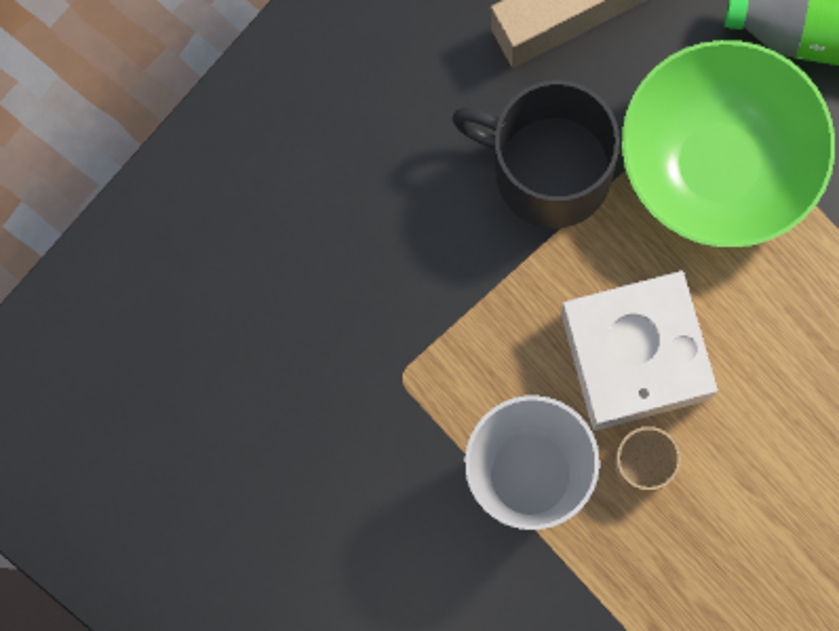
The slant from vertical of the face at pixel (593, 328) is 90°.
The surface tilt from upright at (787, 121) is 43°.
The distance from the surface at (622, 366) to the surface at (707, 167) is 17.8 centimeters.
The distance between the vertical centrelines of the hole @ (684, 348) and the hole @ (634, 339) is 3.7 centimeters.
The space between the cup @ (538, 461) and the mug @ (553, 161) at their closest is 14.4 centimeters.
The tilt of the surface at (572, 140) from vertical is 90°.
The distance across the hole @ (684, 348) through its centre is 1.9 centimeters.
